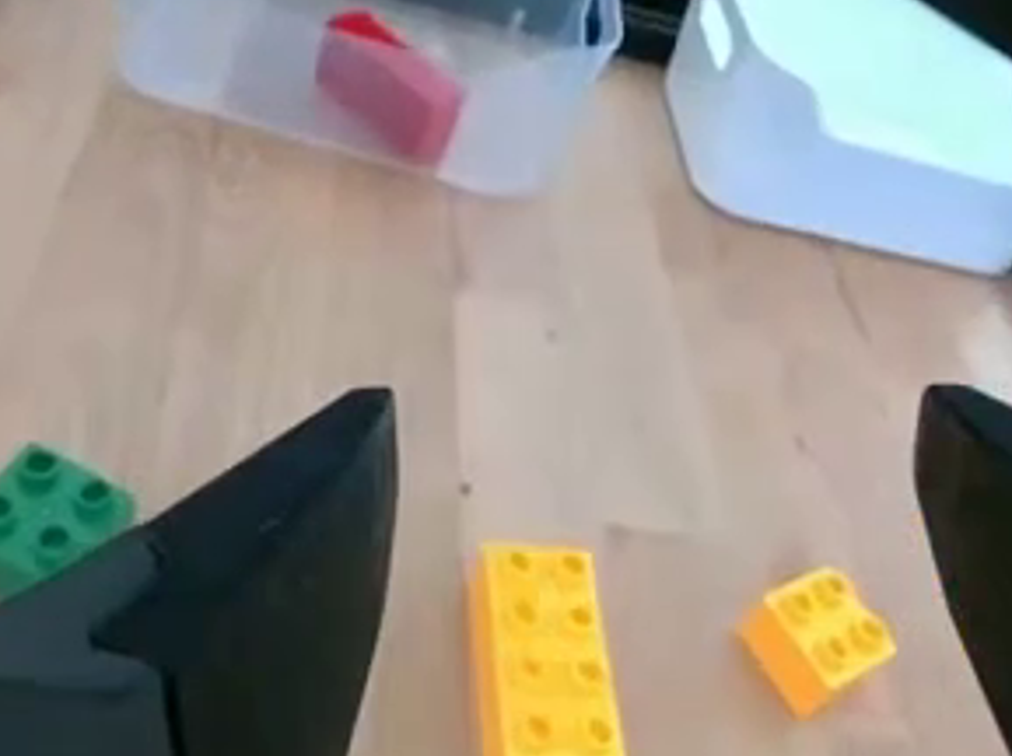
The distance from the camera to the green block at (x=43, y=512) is 10.3 inches.
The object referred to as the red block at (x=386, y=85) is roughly 2.2 inches long.
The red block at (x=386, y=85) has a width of 1.3 inches.
